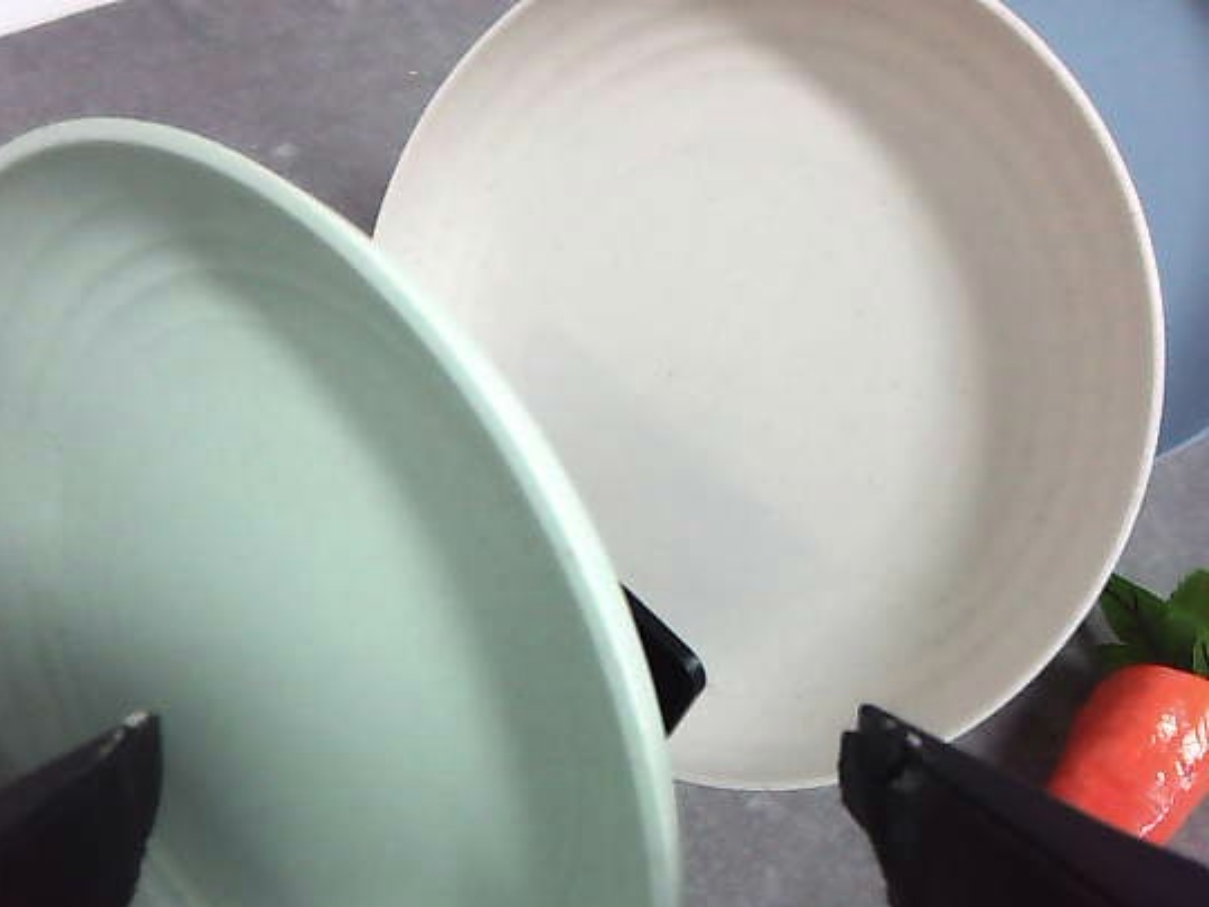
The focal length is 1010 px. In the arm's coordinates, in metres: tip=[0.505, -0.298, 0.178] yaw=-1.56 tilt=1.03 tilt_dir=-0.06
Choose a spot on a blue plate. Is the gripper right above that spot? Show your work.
Blue plate: at (1136, 54)
Where the gripper would land: (484, 848)
Gap right in the image ≈ 0.196 m
Gap up in the image ≈ 0.249 m
Image right, in the arm's axes = (cos(yaw), sin(yaw)) = (cos(-1.56), sin(-1.56)) = (0.011, -1.000)
Image up, in the arm's axes = (-sin(yaw), cos(yaw)) = (1.000, 0.011)
Move = gap right × image right + gap up × image up = 0.196 × (0.011, -1.000) + 0.249 × (1.000, 0.011) = (0.251, -0.193) m
Goal = tip + move = (0.505, -0.298) + (0.251, -0.193) = (0.756, -0.491) m
Length of the move = √(0.251² + (-0.193)²) = 0.317 m
Lined up (within 0.02 m)? 0.317 ≥ 0.02, so no
